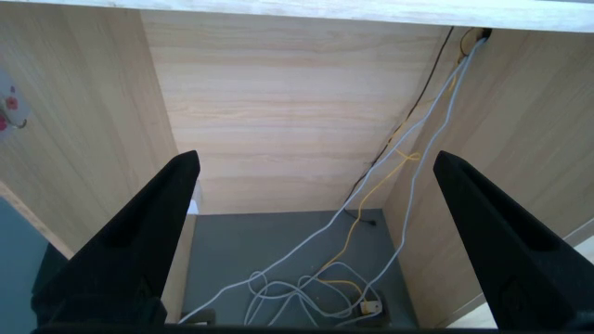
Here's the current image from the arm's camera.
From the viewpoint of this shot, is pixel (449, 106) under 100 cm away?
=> yes
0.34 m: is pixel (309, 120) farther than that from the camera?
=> yes
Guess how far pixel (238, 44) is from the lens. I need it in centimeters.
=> about 66.2 cm
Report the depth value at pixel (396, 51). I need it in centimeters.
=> about 72.6 cm
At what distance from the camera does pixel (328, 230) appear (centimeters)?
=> about 110.7 cm
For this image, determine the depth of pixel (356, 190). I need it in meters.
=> about 1.089 m
